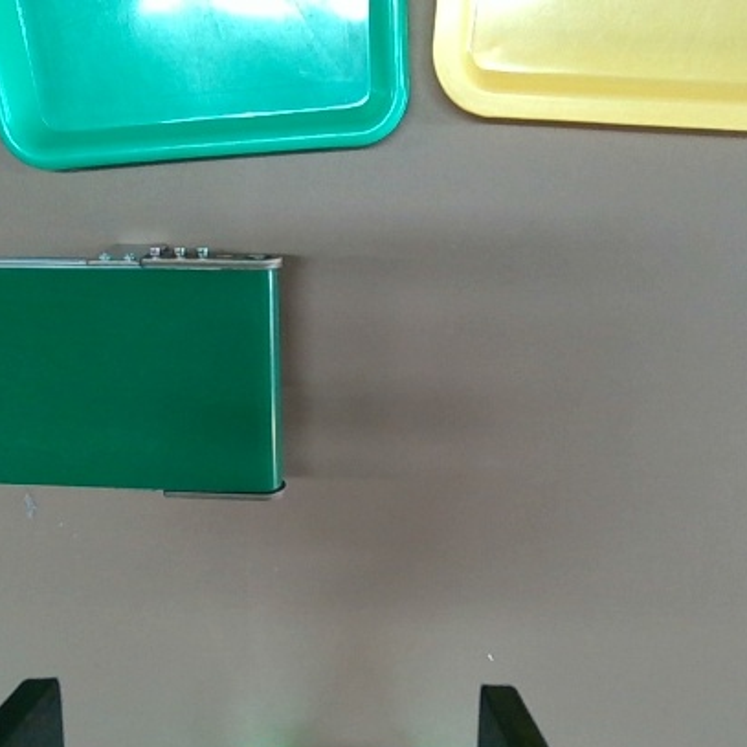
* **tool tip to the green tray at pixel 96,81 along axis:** 0.309 meters
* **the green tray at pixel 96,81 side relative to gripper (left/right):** Left
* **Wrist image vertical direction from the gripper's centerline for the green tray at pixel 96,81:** Up
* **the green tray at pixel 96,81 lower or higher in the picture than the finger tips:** Higher
